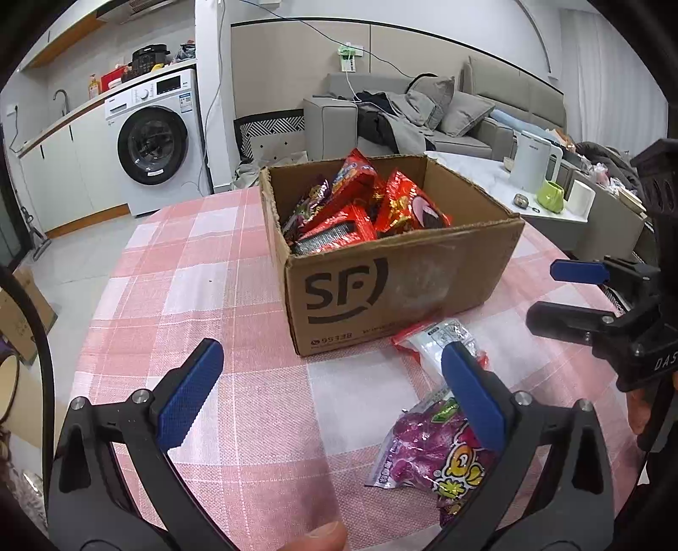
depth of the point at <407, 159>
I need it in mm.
278
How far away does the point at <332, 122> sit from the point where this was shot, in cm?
137.2
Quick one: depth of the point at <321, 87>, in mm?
2108
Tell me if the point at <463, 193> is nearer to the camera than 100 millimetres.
nope
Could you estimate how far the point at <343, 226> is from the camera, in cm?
18.3
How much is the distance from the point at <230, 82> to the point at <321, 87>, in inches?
34.5
